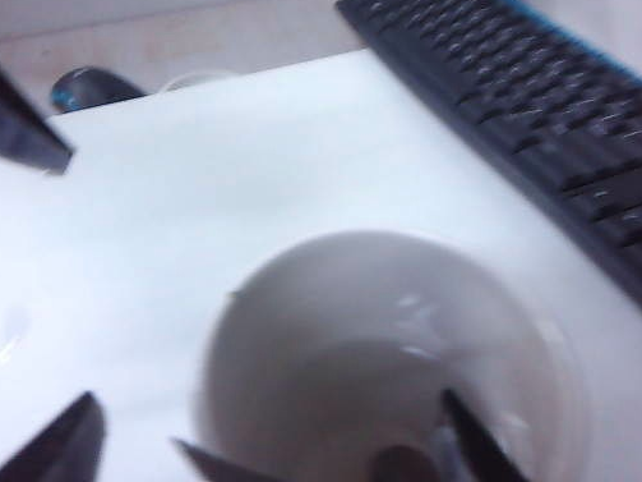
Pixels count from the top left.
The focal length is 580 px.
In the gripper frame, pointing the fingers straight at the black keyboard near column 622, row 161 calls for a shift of 17.1 cm to the right and 8.4 cm down.
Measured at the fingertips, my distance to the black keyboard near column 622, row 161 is 29.4 cm.
